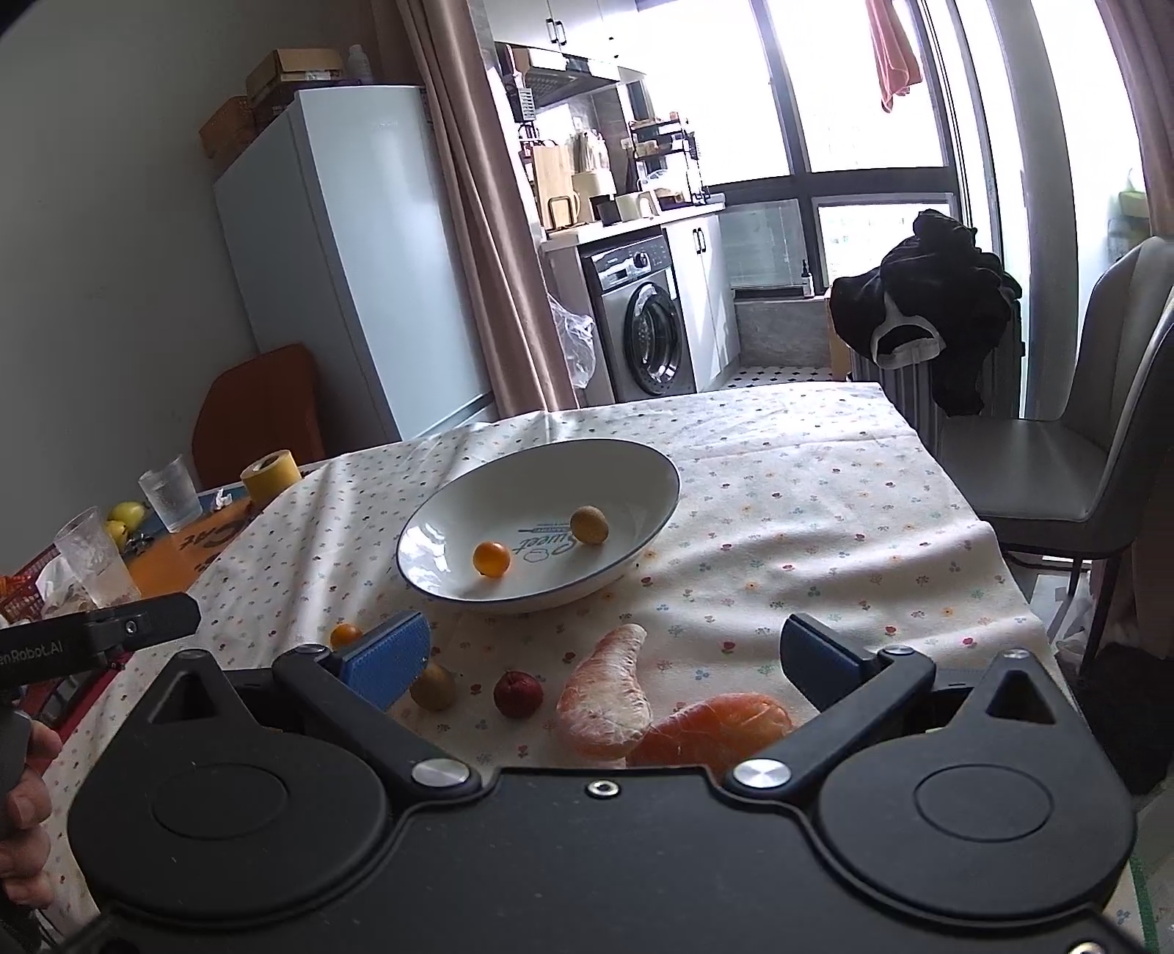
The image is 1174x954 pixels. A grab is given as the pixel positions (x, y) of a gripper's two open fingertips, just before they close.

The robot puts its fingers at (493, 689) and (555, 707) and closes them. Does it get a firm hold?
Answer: Yes

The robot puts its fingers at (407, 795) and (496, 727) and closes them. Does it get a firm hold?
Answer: No

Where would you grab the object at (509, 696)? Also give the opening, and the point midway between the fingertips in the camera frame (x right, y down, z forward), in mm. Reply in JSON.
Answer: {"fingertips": [[481, 718], [560, 682]], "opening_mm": 47, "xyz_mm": [-43, 115, 272]}

